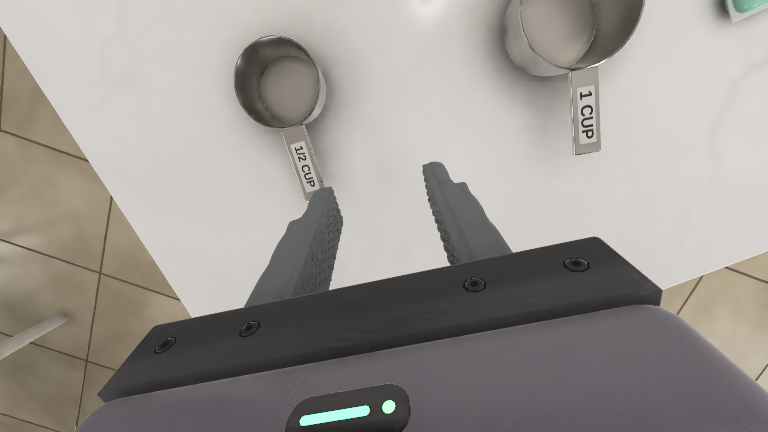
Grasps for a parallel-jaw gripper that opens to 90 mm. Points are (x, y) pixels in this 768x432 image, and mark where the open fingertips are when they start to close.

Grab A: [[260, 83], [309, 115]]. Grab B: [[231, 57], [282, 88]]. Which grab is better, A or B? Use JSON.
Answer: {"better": "B", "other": "finger_hits_object"}

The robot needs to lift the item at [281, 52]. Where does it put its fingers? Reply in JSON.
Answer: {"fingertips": [[255, 126], [313, 39]]}

